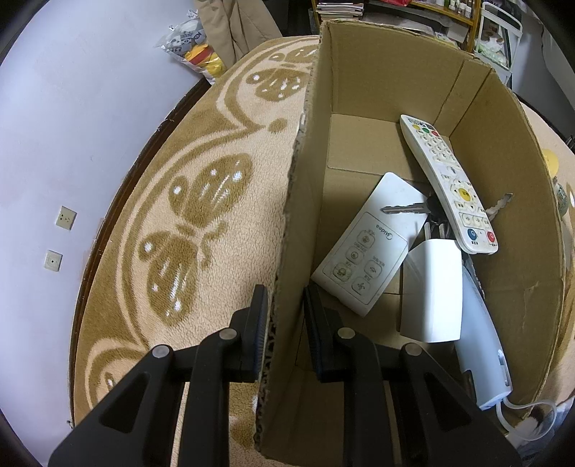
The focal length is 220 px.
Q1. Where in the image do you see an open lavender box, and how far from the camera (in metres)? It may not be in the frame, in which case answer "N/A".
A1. N/A

